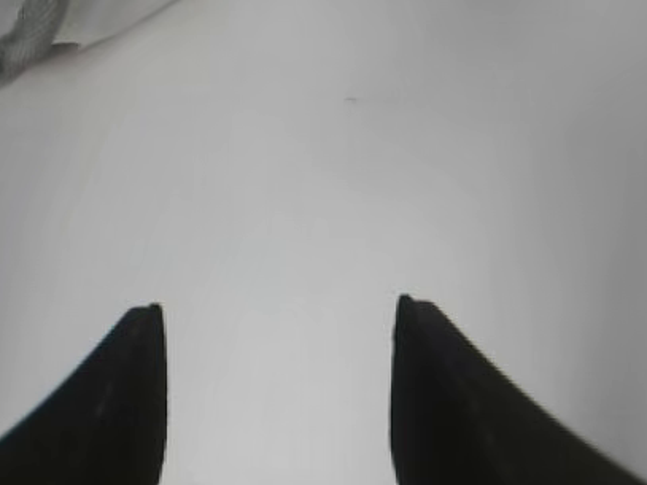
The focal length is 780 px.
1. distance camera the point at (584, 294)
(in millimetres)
~385 mm
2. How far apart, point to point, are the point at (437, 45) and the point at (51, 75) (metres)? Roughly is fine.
~0.20 m
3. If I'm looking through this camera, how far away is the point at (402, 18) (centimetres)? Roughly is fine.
~39 cm
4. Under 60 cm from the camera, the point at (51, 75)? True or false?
true
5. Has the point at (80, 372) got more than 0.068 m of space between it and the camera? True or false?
true
